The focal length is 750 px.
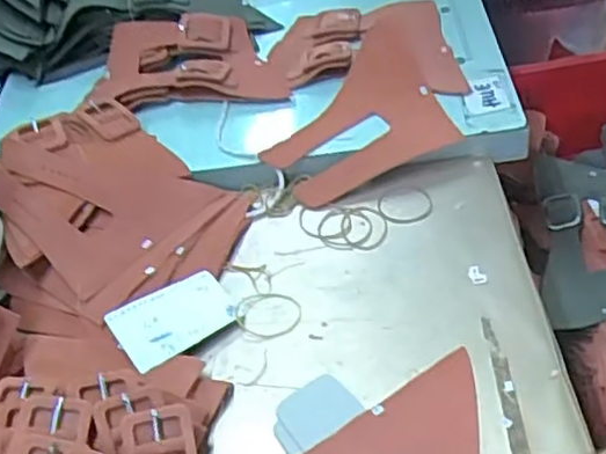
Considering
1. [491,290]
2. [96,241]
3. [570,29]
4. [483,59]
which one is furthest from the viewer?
[570,29]

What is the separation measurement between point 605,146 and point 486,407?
682 mm

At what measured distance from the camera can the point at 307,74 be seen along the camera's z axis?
0.74 meters

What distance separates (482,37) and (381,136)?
0.18 meters

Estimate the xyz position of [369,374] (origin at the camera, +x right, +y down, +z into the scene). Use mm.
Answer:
(48, 108, 547)

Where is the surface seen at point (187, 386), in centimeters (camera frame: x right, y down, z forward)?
(-8.3, 11.5, 54.5)

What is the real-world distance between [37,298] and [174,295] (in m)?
0.12

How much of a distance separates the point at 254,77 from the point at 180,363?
319 millimetres

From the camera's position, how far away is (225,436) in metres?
0.53

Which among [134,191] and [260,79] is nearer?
[134,191]

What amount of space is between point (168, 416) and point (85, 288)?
167mm

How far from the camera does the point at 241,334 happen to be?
0.58m

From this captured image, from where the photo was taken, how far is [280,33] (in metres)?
0.82

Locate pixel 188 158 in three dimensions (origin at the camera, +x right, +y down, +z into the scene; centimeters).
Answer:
(-10.7, -6.4, 70.4)

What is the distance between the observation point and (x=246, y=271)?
63.2cm

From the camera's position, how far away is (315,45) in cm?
77.4

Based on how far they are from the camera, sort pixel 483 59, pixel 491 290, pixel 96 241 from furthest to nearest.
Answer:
pixel 483 59
pixel 96 241
pixel 491 290

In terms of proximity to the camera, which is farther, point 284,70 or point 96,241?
point 284,70

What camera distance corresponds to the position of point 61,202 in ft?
2.15

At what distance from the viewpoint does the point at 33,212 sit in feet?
2.12

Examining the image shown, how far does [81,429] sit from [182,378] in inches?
3.40

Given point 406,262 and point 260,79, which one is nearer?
point 406,262

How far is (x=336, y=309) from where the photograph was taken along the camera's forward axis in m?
0.59
